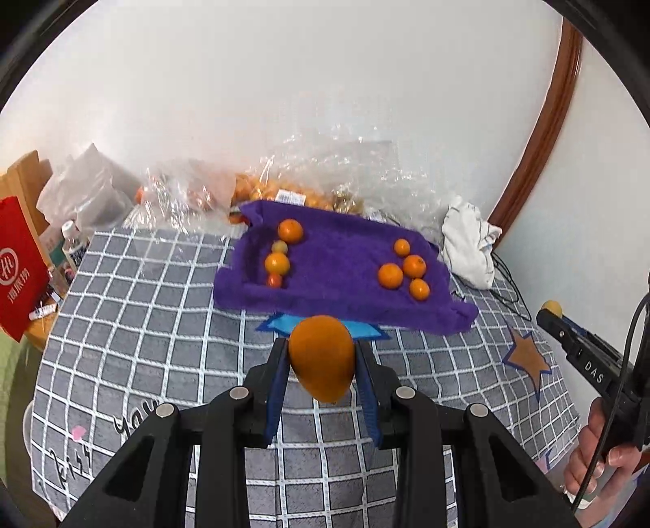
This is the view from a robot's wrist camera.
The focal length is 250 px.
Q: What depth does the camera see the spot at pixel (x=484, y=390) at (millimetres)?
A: 295 millimetres
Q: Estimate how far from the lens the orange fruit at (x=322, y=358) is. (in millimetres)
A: 104 millimetres
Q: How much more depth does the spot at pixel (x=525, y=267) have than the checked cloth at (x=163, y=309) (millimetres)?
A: 284 millimetres
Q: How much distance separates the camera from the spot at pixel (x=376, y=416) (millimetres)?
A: 70 millimetres
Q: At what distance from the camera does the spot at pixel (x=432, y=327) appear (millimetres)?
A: 348 millimetres
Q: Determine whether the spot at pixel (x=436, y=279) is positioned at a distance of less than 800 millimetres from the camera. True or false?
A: true
